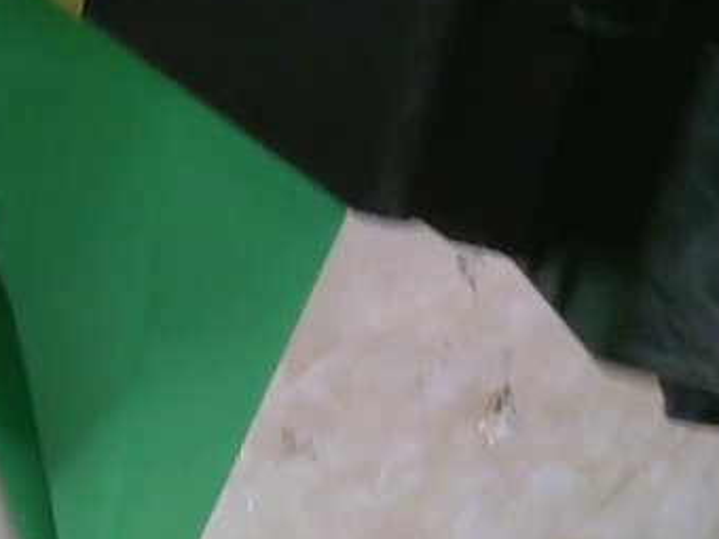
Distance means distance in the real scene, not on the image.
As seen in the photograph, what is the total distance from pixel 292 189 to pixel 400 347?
0.04m

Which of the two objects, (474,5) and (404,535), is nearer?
(474,5)

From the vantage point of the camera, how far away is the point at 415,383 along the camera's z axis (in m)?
0.18

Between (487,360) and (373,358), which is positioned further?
(487,360)

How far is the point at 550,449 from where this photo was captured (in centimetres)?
22.0

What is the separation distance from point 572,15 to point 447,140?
1.5 centimetres

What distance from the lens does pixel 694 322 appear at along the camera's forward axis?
62mm

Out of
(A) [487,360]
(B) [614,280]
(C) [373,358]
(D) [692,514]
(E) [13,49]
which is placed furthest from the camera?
(D) [692,514]

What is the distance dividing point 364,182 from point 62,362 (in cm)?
7.0

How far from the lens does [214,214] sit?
0.14m

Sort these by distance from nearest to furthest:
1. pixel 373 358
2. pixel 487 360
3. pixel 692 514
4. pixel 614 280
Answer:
pixel 614 280 → pixel 373 358 → pixel 487 360 → pixel 692 514

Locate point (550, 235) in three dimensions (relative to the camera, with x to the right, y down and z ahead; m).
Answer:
(0.018, -0.003, 0.081)

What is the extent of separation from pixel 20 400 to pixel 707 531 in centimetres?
26.0

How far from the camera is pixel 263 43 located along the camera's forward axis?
0.241ft

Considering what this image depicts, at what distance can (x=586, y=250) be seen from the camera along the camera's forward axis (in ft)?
0.25

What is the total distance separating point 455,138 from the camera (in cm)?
7.8

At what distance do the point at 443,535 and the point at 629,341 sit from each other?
5.65 inches

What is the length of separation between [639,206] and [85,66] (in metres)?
0.09

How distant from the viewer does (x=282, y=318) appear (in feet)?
0.50

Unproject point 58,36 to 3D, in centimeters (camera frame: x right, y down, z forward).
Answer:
(-4.2, -3.3, 11.6)

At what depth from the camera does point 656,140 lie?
6.6 centimetres

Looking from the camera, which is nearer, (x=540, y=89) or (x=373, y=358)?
(x=540, y=89)

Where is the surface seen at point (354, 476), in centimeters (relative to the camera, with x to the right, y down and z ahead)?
(-0.1, 4.3, 17.1)
